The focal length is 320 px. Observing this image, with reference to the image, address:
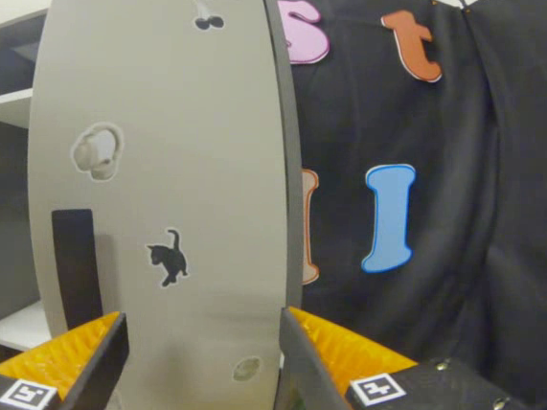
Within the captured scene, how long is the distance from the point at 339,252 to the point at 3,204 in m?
0.78

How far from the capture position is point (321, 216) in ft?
2.52

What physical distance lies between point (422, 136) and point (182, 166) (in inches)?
29.21

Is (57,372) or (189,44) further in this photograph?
(189,44)

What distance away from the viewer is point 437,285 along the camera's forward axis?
85.4 cm

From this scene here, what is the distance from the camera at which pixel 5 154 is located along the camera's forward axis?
1.309 ft

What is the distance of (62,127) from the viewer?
203 millimetres

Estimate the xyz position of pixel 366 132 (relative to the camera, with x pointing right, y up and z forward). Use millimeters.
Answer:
(248, 204, 754)

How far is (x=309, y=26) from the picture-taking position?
68.8cm

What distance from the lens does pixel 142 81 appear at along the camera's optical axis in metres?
0.24

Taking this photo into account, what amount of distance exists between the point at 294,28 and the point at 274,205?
623 millimetres

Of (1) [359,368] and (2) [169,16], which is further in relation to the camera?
(2) [169,16]

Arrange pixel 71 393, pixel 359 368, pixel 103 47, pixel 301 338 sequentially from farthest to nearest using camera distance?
pixel 103 47 → pixel 301 338 → pixel 359 368 → pixel 71 393

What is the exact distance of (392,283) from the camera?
32.81 inches

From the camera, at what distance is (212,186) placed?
0.30 meters

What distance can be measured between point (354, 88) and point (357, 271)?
544 mm

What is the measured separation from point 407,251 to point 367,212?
0.647 feet

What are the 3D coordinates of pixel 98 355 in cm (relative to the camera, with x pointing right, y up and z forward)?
(-6.4, -7.0, 9.3)

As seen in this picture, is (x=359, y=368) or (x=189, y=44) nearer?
(x=359, y=368)

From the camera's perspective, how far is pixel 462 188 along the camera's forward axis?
2.688 feet

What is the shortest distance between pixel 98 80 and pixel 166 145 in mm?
95

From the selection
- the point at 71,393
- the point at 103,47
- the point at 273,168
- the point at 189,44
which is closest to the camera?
the point at 71,393

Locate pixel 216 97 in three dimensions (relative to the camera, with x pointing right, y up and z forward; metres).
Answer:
(-0.054, 0.125, 0.293)
